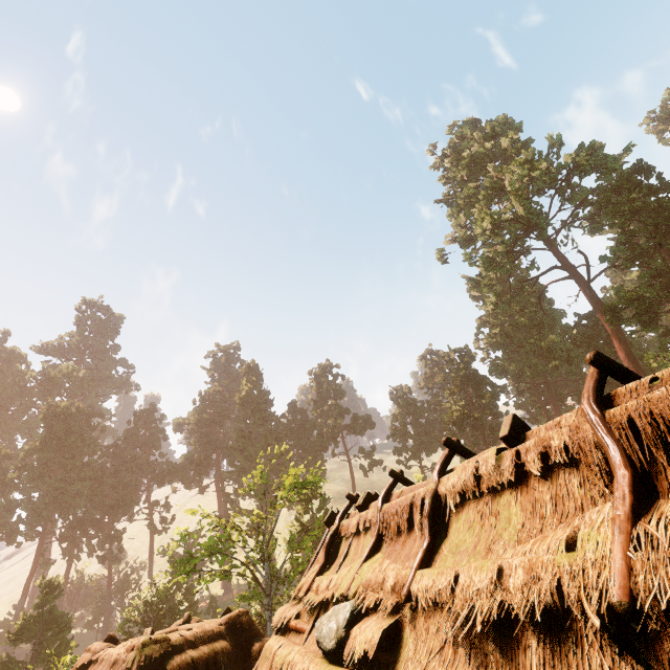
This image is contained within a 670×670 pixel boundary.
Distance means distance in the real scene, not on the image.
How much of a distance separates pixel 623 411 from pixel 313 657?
15.4 feet

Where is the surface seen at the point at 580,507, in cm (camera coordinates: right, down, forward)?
(187, 131, 255)

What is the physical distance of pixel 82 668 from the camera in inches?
346

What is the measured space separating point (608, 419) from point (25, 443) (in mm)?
83621

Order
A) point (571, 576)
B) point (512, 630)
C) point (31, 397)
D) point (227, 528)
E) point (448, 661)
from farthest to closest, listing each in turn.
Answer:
point (31, 397)
point (227, 528)
point (448, 661)
point (512, 630)
point (571, 576)

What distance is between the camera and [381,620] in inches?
142

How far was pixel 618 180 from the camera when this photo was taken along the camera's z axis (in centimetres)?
3036

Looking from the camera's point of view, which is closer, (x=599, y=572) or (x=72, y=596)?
(x=599, y=572)

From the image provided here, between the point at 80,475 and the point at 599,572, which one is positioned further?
the point at 80,475

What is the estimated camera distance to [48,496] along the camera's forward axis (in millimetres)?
40031

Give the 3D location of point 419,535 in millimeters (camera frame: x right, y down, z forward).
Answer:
(1096, 2606, 4355)

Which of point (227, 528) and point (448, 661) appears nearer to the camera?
point (448, 661)

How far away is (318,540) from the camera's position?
30.6 meters

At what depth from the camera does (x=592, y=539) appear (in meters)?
2.11

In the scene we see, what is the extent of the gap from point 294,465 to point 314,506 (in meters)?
32.8

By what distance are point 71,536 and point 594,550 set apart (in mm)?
54686

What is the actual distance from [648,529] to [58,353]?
8561cm

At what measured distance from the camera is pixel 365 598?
4145 millimetres

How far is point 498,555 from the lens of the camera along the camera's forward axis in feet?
9.50

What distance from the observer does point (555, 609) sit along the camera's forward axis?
2074mm

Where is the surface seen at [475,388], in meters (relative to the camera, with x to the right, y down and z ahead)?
(17.40, 6.66, 41.41)

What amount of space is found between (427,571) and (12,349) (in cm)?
8597

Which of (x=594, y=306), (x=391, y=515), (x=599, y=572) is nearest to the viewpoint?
(x=599, y=572)
